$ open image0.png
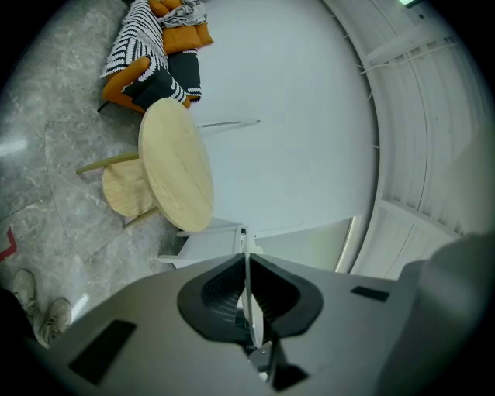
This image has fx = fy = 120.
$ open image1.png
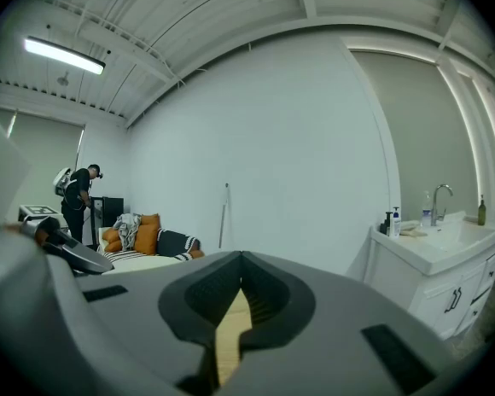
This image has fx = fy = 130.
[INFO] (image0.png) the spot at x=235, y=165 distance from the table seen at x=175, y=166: 75.4 centimetres.
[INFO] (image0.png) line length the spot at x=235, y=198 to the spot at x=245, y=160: 37.3 centimetres.
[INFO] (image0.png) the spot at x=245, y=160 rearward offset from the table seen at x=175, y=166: 70.5 centimetres.
